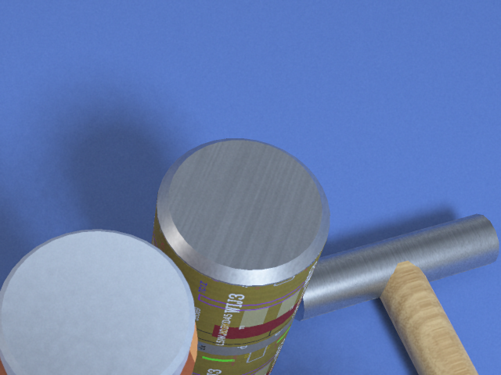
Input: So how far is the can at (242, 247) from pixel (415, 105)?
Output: Approximately 24.7 cm.
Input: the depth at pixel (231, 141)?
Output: 37.4 cm.
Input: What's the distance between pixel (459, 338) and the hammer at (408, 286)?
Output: Just about 4.3 cm.
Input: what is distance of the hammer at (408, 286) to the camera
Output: Looks like 46.3 cm.
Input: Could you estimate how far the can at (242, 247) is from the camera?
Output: That's 34.7 cm.
